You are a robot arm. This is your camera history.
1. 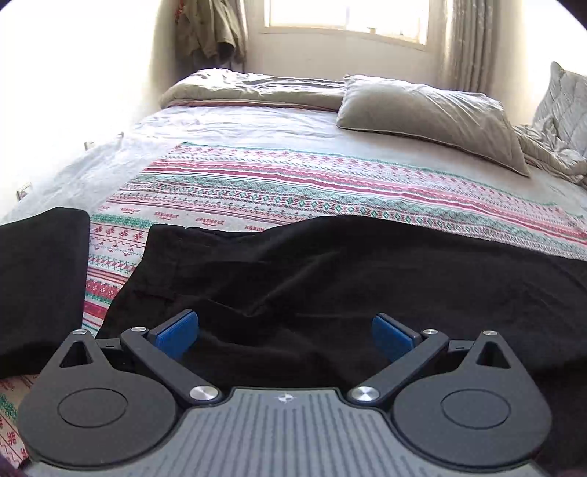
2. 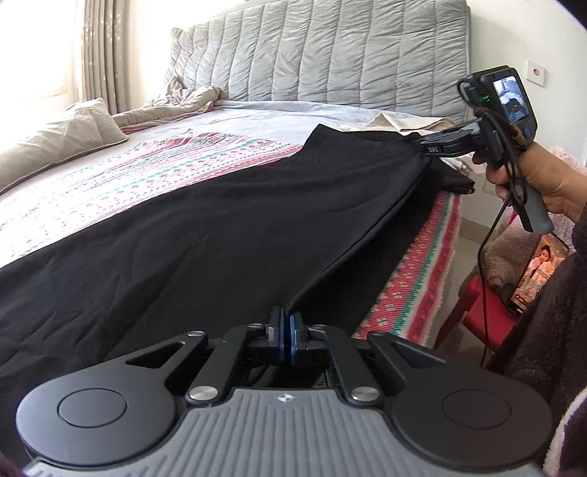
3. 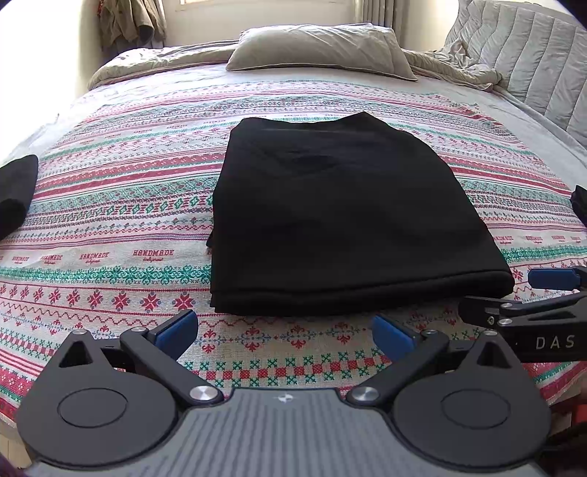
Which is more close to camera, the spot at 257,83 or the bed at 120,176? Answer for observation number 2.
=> bed at 120,176
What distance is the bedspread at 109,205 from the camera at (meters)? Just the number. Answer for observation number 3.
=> 0.270
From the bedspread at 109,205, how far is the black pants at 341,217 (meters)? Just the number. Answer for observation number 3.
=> 0.257
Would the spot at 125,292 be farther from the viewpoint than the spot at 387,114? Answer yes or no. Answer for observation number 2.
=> no
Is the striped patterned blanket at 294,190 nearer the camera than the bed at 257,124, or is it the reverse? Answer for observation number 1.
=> striped patterned blanket
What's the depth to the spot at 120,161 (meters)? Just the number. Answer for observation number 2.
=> 0.537
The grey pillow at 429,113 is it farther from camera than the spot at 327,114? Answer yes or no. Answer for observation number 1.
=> no
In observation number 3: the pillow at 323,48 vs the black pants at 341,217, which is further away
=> pillow
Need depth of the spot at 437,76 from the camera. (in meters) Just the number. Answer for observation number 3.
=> 0.895
